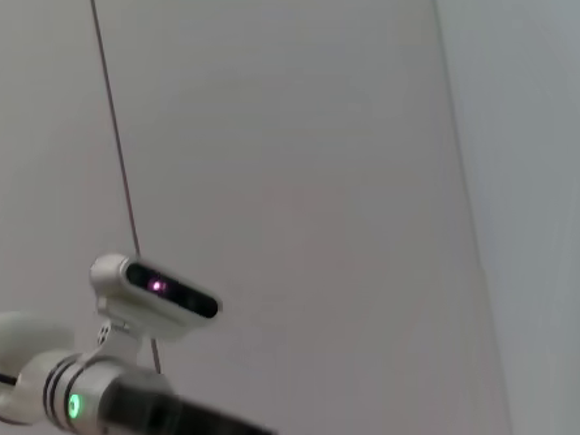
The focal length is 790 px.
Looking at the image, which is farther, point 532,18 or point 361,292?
point 361,292

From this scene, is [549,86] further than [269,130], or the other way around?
[269,130]

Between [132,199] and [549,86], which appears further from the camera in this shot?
[132,199]

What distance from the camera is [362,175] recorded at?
93.2cm

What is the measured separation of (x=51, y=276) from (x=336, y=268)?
330 millimetres

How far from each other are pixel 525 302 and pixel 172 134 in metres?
0.440

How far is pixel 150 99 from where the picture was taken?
91.9cm

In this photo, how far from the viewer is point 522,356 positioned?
2.915 feet

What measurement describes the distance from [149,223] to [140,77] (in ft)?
0.555

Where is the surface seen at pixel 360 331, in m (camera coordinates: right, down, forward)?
(0.083, 0.135, 0.927)

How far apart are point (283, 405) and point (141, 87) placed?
0.406 m

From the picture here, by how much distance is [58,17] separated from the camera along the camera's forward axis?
2.986 ft

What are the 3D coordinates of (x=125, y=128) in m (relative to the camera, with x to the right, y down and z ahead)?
(-0.190, -0.103, 0.917)

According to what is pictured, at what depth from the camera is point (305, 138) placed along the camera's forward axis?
3.047 feet

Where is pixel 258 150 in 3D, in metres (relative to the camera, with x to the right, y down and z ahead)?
(-0.037, -0.078, 0.925)

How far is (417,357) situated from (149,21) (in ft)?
1.645

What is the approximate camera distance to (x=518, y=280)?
875 mm

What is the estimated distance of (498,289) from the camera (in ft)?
2.998

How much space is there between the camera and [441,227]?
937 millimetres

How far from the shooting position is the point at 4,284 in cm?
89.0

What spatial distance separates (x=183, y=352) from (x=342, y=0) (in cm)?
45.0
